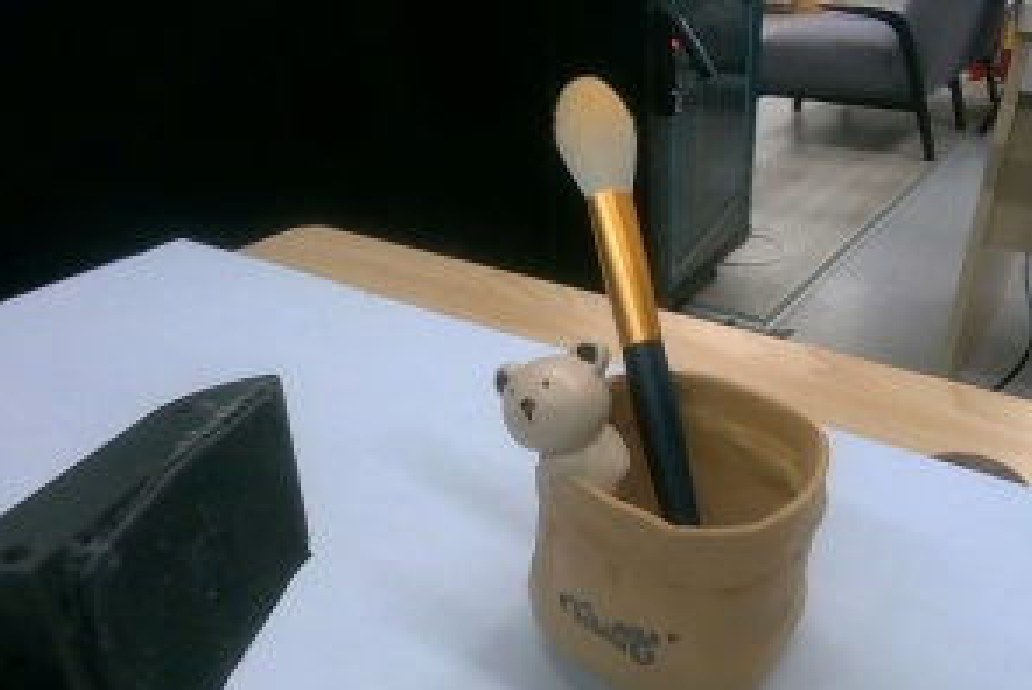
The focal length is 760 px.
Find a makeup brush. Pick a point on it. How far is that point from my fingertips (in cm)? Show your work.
Where the fingertips would meet: pixel (685, 464), depth ~ 11.2 cm
Makeup brush: pixel (592, 124), depth ~ 22.8 cm
Ahead = object depth - fingertip depth = 22.8 - 11.2 = 11.6 cm
Right of the fingertips ~ -1.8 cm
Down from the fingertips ~ -9.5 cm
Straight-line distance = sqrt(ahead**2 + right**2 + down**2) = sqrt(11.6**2 + (-1.8)**2 + (-9.5)**2) = 15.1 cm
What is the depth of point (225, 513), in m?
0.073
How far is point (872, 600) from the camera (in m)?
0.253
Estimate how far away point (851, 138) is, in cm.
331.5
